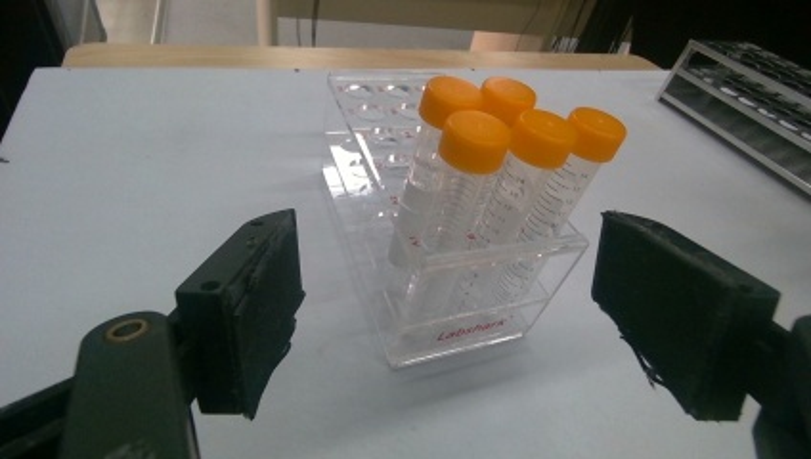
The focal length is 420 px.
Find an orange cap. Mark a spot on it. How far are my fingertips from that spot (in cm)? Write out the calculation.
Where the fingertips would meet: at (441, 236), depth ≈ 11.2 cm
Orange cap: at (475, 142), depth ≈ 12.2 cm
Forward = object depth - fingertip depth = 12.2 - 11.2 = 1.0 cm
Right of the fingertips ≈ 1.1 cm
Down from the fingertips ≈ -2.8 cm
Total distance = √(forward² + right² + down²) = √(1.0² + 1.1² + (-2.8)²) = 3.2 cm
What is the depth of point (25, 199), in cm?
23.0
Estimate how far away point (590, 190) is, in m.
0.340
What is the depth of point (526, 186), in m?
0.145
